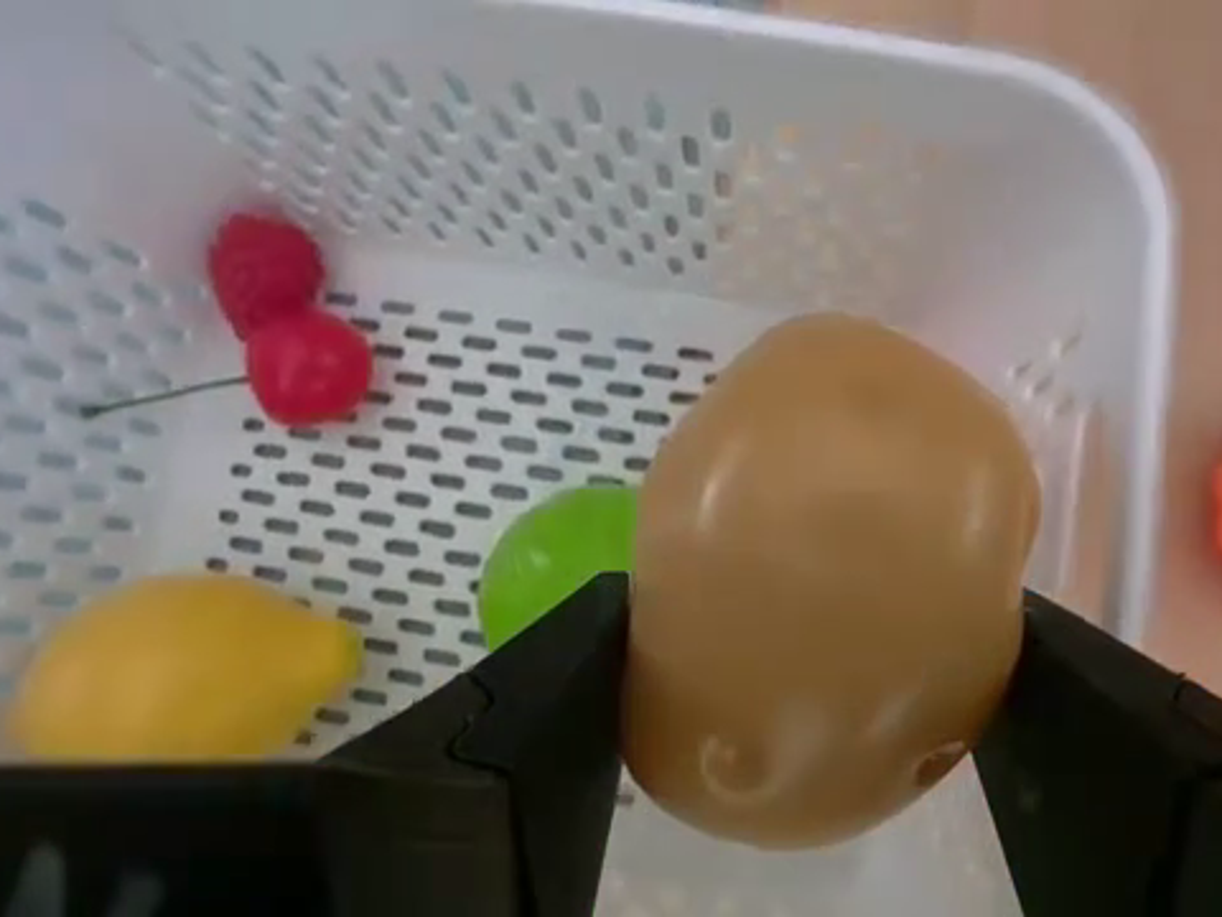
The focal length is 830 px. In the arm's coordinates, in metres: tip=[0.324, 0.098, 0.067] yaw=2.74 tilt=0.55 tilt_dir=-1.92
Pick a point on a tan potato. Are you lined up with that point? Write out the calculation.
Tan potato: pixel (826, 582)
Spot straight below the gripper: (802, 610)
Offset right in the picture ≈ 0.001 m
Offset up in the picture ≈ 0.001 m
Picture right, in the arm's axes = (cos(yaw), sin(yaw)) = (cos(2.74), sin(2.74)) = (-0.920, 0.391)
Picture up, in the arm's axes = (-sin(yaw), cos(yaw)) = (-0.391, -0.920)
Move = offset right × picture right + offset up × picture up = 0.001 × (-0.920, 0.391) + 0.001 × (-0.391, -0.920) = (-0.001, -0.001) m
Goal = tip + move = (0.324, 0.098) + (-0.001, -0.001) = (0.323, 0.097) m
Length of the move = √((-0.001)² + (-0.001)²) = 0.001 m
Lined up (within 0.02 m)? 0.001 < 0.02, so yes
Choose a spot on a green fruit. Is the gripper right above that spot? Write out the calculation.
Green fruit: pixel (553, 556)
Spot straight below the gripper: (802, 610)
Offset right in the picture ≈ -0.041 m
Offset up in the picture ≈ 0.011 m
Picture right, in the arm's axes = (cos(yaw), sin(yaw)) = (cos(2.74), sin(2.74)) = (-0.920, 0.391)
Picture up, in the arm's axes = (-sin(yaw), cos(yaw)) = (-0.391, -0.920)
Move = offset right × picture right + offset up × picture up = -0.041 × (-0.920, 0.391) + 0.011 × (-0.391, -0.920) = (0.033, -0.026) m
Goal = tip + move = (0.324, 0.098) + (0.033, -0.026) = (0.357, 0.072) m
Length of the move = √(0.033² + (-0.026)²) = 0.042 m
Lined up (within 0.02 m)? 0.042 ≥ 0.02, so no
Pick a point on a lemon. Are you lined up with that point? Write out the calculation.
Lemon: pixel (171, 668)
Spot straight below the gripper: (802, 610)
Offset right in the picture ≈ -0.109 m
Offset up in the picture ≈ -0.008 m
Picture right, in the arm's axes = (cos(yaw), sin(yaw)) = (cos(2.74), sin(2.74)) = (-0.920, 0.391)
Picture up, in the arm's axes = (-sin(yaw), cos(yaw)) = (-0.391, -0.920)
Move = offset right × picture right + offset up × picture up = -0.109 × (-0.920, 0.391) + (-0.008) × (-0.391, -0.920) = (0.103, -0.035) m
Goal = tip + move = (0.324, 0.098) + (0.103, -0.035) = (0.427, 0.063) m
Length of the move = √(0.103² + (-0.035)²) = 0.109 m
Lined up (within 0.02 m)? 0.109 ≥ 0.02, so no
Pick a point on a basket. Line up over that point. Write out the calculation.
Basket: pixel (1101, 230)
Spot straight below the gripper: (802, 610)
Offset right in the picture ≈ 0.045 m
Offset up in the picture ≈ 0.055 m
Picture right, in the arm's axes = (cos(yaw), sin(yaw)) = (cos(2.74), sin(2.74)) = (-0.920, 0.391)
Picture up, in the arm's axes = (-sin(yaw), cos(yaw)) = (-0.391, -0.920)
Move = offset right × picture right + offset up × picture up = 0.045 × (-0.920, 0.391) + 0.055 × (-0.391, -0.920) = (-0.063, -0.033) m
Goal = tip + move = (0.324, 0.098) + (-0.063, -0.033) = (0.261, 0.065) m
Length of the move = √((-0.063)² + (-0.033)²) = 0.071 m
Already lined up (within 0.02 m)? 0.071 ≥ 0.02, so no
